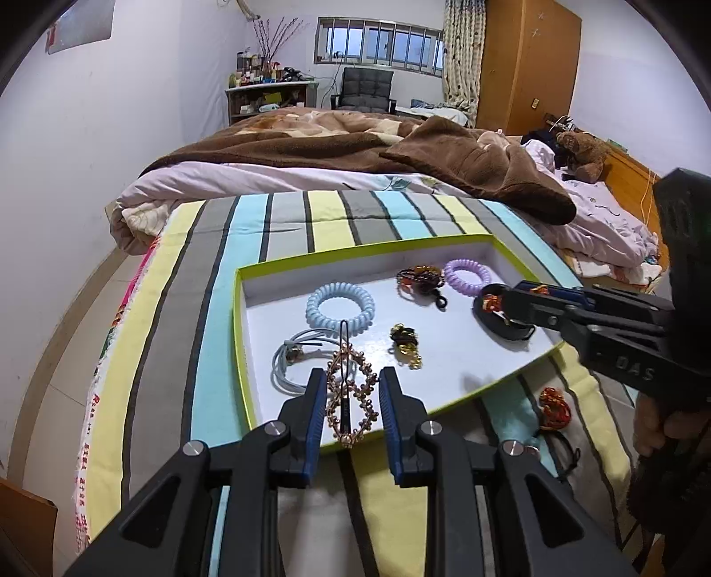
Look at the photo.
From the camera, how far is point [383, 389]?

4.1 inches

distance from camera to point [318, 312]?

8.4 inches

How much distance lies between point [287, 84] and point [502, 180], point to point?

84.1 inches

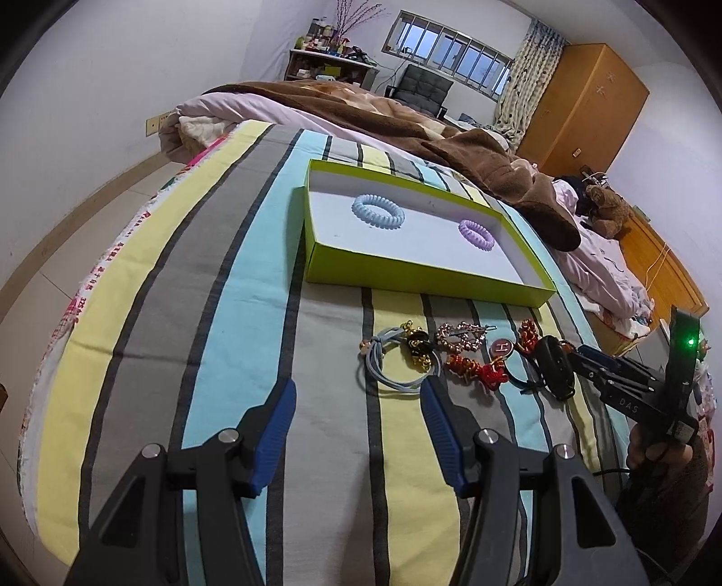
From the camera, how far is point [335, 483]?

4.6 inches

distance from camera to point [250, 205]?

9.0 inches

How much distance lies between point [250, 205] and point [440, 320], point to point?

7.6 inches

